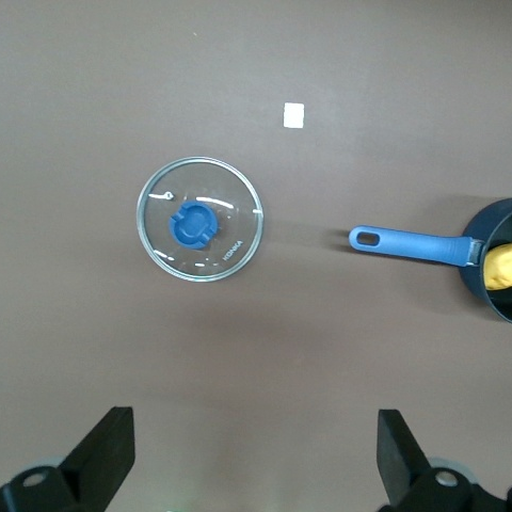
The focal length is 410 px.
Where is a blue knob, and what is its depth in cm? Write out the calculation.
Location: (193, 224)
Edge pixels: (178, 242), (210, 207)
Size in the image = √((210 − 178)² + (242 − 207)²) = 47 px
Actual size ≈ 6.1 cm
Distance = focal length × actual size / size in the image = 410 × 6.1 / 47 = 53.2 cm
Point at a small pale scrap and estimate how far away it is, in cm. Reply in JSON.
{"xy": [293, 114], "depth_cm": 54.7}
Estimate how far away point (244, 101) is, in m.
0.542
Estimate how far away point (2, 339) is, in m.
0.595
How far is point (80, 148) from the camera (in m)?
0.547
